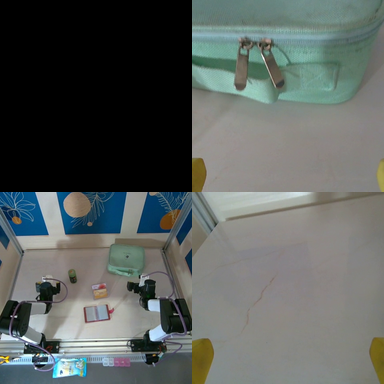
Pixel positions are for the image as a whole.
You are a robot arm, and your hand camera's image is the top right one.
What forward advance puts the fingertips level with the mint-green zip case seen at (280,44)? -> 0.075 m
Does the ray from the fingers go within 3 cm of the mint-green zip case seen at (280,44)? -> Nope
